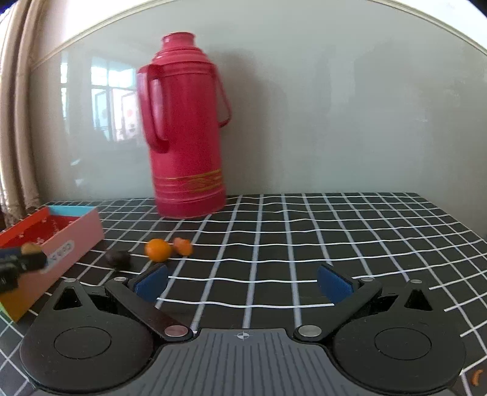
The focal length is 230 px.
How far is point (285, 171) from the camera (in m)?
0.507
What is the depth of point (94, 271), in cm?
25.6
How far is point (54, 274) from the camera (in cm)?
22.5
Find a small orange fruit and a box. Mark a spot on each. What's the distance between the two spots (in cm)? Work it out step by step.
Small orange fruit: at (158, 249), depth ≈ 27.0 cm
Box: at (66, 233), depth ≈ 25.3 cm
Difference across the image ≈ 14.5 cm
Depth difference = 27.0 − 25.3 = 1.7 cm
Straight-line distance = √(difference across the image² + depth difference²) = √(14.5² + 1.7²) = 14.6 cm
